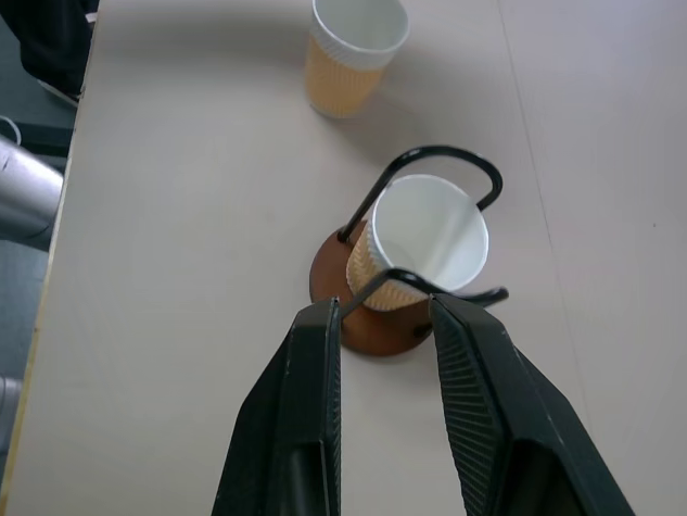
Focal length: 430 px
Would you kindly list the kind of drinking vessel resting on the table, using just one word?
Cups
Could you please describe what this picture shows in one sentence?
A black two-fingered gripper points toward a white and tan cup standing in a holder with a round brown base and black curved rods, with another similar cup farther away on a pale tabletop.
Work out how far the holder at pixel (x=379, y=331) is from the camera's viewpoint.
Its depth is about 319 millimetres.
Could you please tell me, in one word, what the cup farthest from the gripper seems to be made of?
Paper
between point (x=140, y=95) and point (x=45, y=363) which is further from camera
Looks like point (x=140, y=95).
